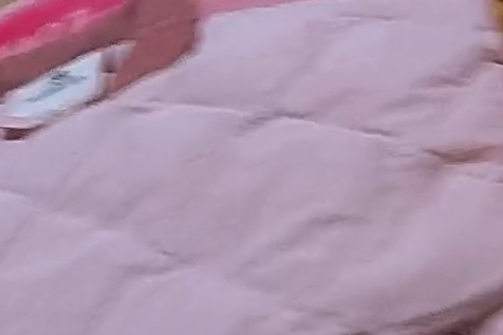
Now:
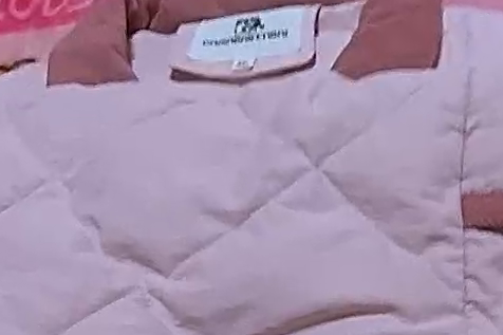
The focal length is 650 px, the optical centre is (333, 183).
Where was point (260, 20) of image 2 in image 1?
[67, 72]
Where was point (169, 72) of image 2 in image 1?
[1, 132]
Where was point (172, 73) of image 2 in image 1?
[3, 132]
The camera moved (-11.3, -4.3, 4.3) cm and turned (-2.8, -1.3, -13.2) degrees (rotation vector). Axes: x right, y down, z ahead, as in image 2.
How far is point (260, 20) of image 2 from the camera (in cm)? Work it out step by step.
In image 1: (67, 72)
Lens distortion: too large to triangulate
Depth ≈ 39.6 cm
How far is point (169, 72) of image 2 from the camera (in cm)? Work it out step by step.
In image 1: (1, 132)
Lens distortion: too large to triangulate
Depth ≈ 37.8 cm
